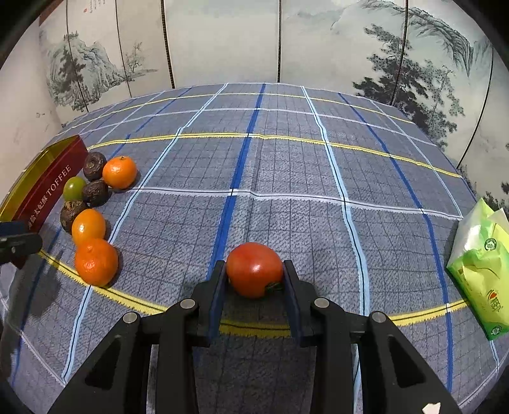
* **the small red tomato located at (253,266) width (centimeters):** 3.0
